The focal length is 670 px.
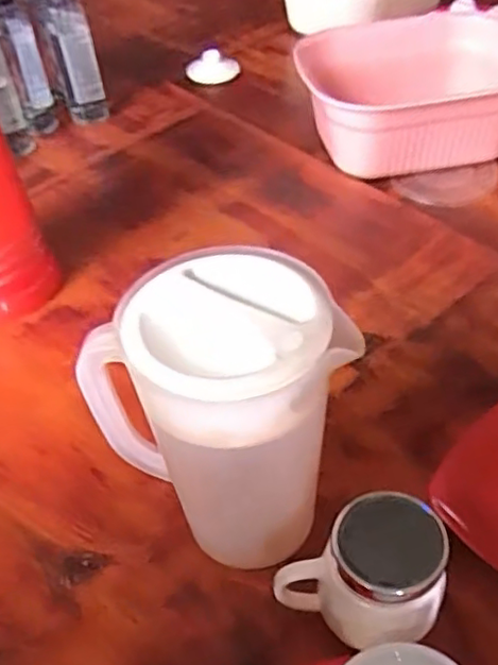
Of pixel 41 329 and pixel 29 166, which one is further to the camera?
pixel 29 166

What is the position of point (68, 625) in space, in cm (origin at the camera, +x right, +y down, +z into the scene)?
(-14.5, 23.3, 50.5)

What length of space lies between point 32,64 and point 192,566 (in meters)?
0.786

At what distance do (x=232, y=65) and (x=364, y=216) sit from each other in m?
0.450

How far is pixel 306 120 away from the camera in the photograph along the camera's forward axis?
1.056 meters

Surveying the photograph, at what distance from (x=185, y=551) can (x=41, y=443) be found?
18.5 centimetres

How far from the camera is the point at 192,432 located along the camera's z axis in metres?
0.388

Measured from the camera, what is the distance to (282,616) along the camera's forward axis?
1.586ft

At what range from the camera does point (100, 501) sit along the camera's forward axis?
0.581m

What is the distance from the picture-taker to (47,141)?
1.030m

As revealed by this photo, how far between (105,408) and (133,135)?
665 millimetres

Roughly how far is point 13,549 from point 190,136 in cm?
66.1

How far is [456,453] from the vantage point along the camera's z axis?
22.73 inches

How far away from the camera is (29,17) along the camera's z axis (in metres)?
1.005

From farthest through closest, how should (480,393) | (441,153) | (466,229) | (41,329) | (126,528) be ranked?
(441,153) > (466,229) > (41,329) > (480,393) > (126,528)

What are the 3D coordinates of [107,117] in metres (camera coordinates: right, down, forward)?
(-0.208, -0.306, 1.105)

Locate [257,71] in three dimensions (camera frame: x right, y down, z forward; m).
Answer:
(0.017, -0.402, 1.187)

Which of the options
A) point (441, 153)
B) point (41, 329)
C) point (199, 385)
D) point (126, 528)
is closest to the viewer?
point (199, 385)

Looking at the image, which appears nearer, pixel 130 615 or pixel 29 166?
pixel 130 615

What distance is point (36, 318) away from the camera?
76.5cm

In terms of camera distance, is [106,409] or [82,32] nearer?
[106,409]

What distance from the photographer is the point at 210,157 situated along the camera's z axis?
3.220ft

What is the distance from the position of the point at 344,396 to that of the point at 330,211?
1.086 feet
